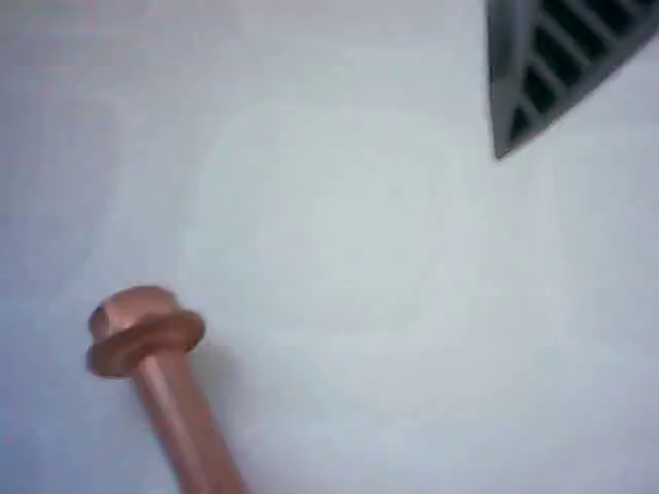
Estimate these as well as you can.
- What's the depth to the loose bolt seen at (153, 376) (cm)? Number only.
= 17.8
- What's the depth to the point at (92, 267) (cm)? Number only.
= 20.0
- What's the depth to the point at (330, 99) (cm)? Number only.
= 16.3
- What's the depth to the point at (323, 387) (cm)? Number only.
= 23.4
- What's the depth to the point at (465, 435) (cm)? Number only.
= 25.0
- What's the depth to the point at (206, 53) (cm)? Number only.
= 15.6
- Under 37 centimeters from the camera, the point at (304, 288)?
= Yes.
